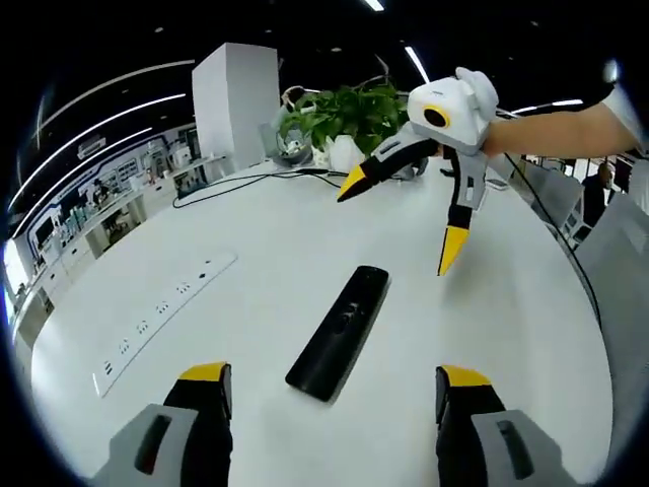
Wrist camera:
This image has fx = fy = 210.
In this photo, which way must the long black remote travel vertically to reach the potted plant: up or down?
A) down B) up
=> B) up
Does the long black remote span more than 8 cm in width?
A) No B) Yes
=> A) No
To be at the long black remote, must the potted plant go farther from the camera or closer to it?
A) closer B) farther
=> A) closer
